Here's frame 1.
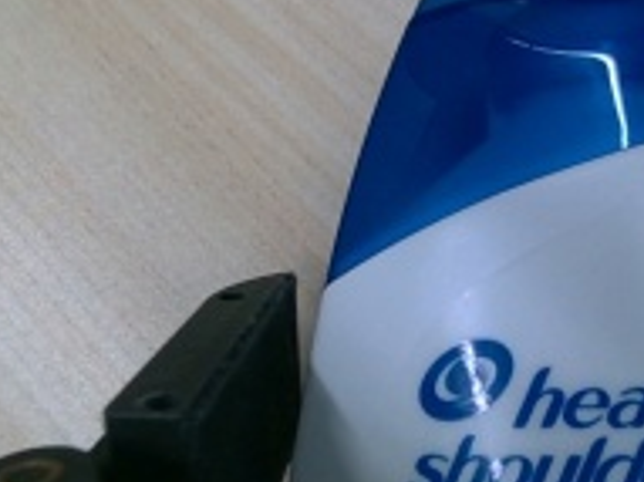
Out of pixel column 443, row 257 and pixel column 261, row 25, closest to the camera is pixel column 443, row 257.
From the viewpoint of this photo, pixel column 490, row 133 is 77 millimeters away.
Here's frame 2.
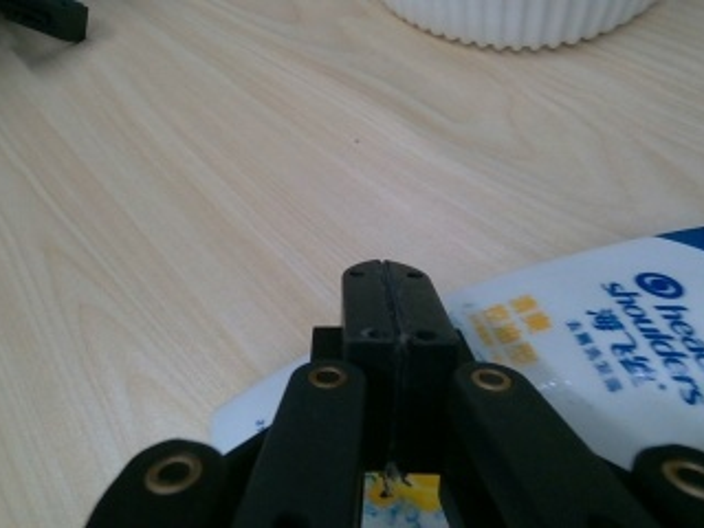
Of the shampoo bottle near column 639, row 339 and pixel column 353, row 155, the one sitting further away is pixel column 353, row 155.
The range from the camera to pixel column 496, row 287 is 132 millimeters.
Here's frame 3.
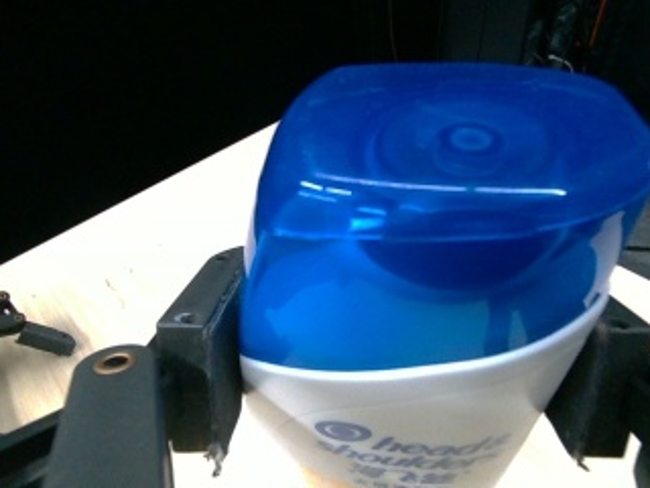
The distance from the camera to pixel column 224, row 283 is 83 millimeters.
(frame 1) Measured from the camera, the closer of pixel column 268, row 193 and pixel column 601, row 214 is pixel column 601, row 214.
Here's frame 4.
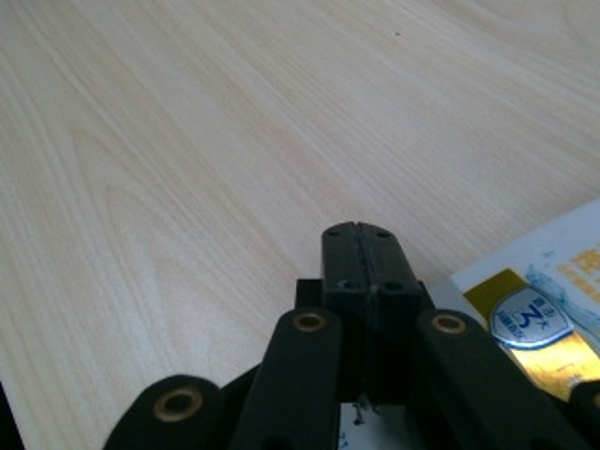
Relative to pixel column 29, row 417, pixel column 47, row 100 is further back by 59 millimeters.
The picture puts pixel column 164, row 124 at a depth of 176 millimeters.
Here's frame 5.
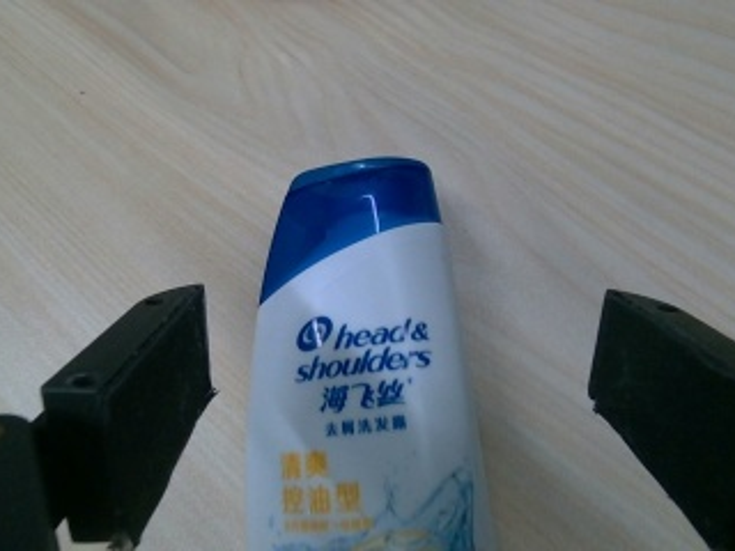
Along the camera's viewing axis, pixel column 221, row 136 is 178 millimeters out.
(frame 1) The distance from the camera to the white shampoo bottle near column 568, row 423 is 68 millimeters.
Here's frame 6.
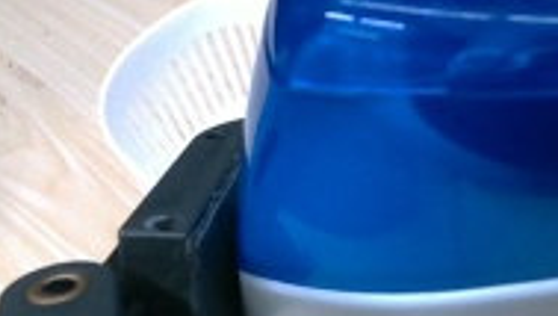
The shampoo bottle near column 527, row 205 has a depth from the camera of 56 millimeters.
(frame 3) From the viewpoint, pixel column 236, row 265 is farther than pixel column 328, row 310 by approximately 28 millimeters.
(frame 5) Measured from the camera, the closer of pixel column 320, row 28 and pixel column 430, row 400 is pixel column 430, row 400.
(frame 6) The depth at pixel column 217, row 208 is 77 millimeters.
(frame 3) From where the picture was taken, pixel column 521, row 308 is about 59 millimeters away.
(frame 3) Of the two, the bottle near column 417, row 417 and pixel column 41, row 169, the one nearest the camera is the bottle near column 417, row 417.
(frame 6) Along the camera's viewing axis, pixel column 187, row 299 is 73 millimeters out.
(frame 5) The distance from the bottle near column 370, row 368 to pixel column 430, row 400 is 16 millimeters.
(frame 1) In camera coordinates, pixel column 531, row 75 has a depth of 76 millimeters.
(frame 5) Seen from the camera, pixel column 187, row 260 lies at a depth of 165 millimeters.
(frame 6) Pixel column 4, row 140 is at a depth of 467 millimeters.
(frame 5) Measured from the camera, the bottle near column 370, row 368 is 117 millimeters away.
